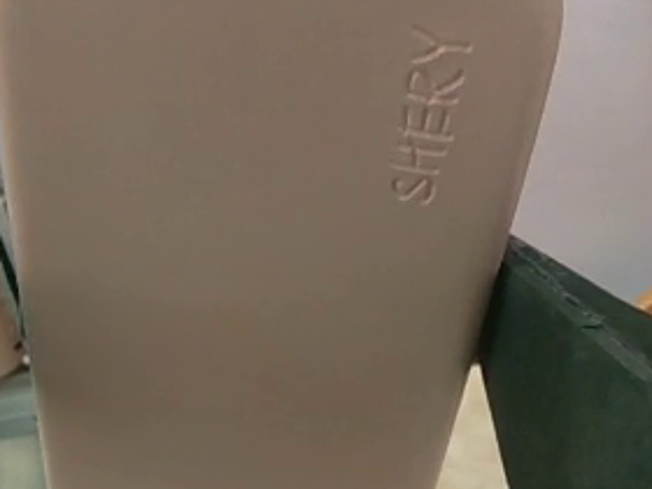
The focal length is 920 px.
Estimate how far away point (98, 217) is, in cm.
12.5
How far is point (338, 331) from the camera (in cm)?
13.2
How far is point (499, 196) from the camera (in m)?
0.12
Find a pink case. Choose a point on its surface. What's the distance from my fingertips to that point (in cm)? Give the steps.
Where the fingertips would meet: at (235, 246), depth ≈ 14.9 cm
Pink case: at (275, 38), depth ≈ 10.7 cm
Forward = object depth - fingertip depth = 10.7 - 14.9 = -4.2 cm
Right of the fingertips ≈ 0.6 cm
Down from the fingertips ≈ -3.0 cm
Total distance = √(forward² + right² + down²) = √((-4.2)² + 0.6² + (-3.0)²) = 5.2 cm
